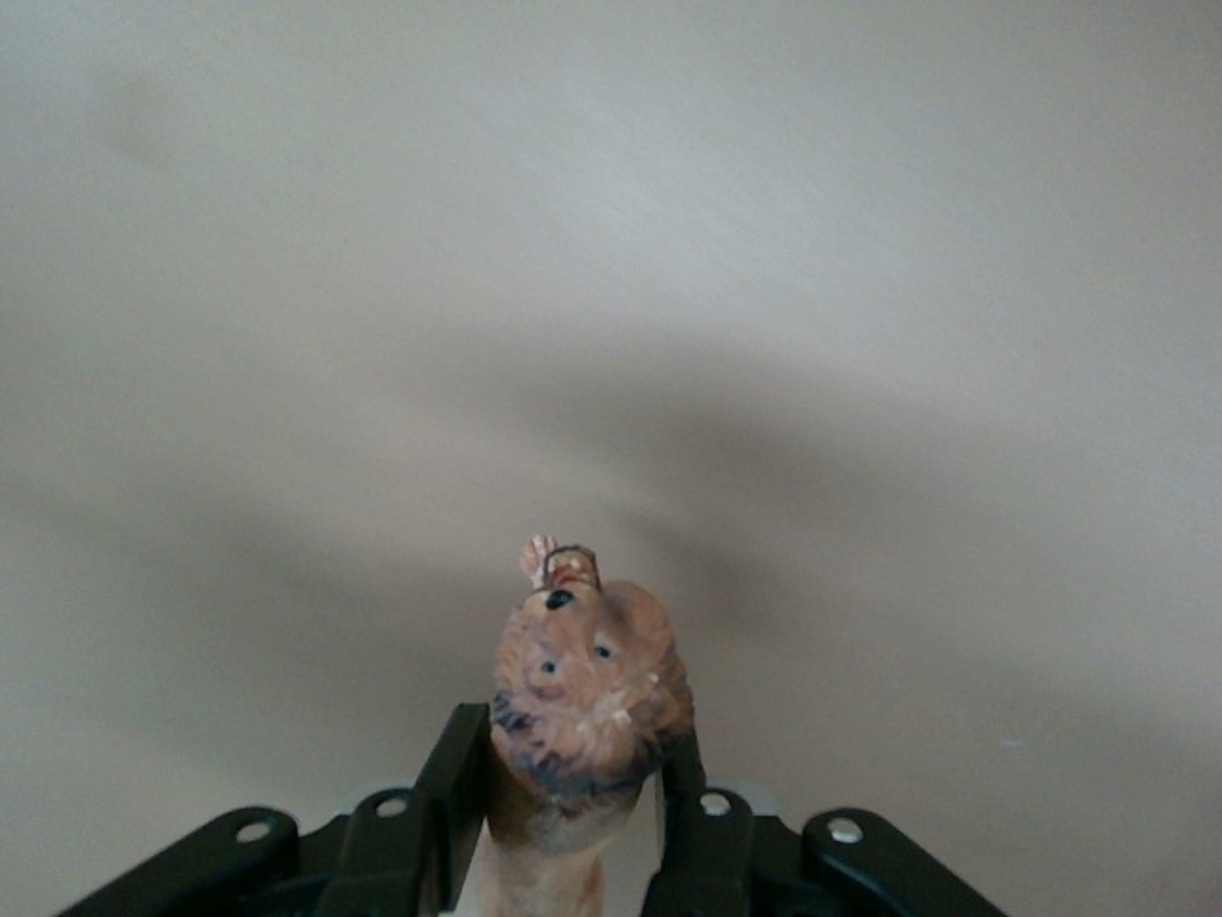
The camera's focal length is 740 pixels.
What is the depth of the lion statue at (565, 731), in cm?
12.5
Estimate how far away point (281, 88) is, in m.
0.27
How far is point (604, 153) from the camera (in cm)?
25.7
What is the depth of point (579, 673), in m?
0.12
